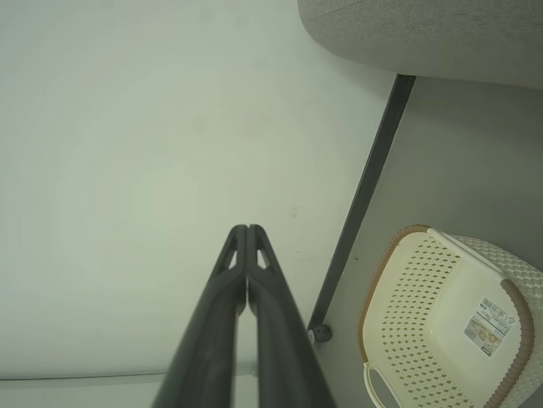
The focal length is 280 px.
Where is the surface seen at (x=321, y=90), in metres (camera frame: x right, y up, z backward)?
(0.103, 0.235, -0.598)

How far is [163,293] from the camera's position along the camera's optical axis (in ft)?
2.486

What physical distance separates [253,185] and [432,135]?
39.3 cm

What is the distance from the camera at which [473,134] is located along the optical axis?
50.5 cm

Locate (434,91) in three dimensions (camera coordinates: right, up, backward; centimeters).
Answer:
(33.3, 23.0, -59.1)

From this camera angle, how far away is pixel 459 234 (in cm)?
51.6

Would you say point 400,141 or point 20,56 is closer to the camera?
point 20,56

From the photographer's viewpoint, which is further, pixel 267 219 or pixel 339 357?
pixel 339 357

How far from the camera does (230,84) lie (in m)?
0.553

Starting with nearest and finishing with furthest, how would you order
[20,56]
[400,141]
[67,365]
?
1. [20,56]
2. [400,141]
3. [67,365]

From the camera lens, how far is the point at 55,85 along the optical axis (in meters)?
0.480

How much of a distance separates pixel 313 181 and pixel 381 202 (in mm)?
188

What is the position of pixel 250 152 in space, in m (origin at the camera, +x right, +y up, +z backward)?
(-0.048, 0.115, -0.627)

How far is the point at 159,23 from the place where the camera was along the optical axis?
480 mm

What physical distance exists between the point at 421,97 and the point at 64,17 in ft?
2.259

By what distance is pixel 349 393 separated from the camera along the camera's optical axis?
77.7 centimetres

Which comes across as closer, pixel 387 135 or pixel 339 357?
pixel 387 135

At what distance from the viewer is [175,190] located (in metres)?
0.627

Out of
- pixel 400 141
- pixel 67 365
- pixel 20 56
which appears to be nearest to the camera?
pixel 20 56

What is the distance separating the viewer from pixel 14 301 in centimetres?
64.6

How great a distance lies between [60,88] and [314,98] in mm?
483

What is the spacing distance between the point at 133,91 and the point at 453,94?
60.7cm

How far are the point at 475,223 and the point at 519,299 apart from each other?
0.229 m
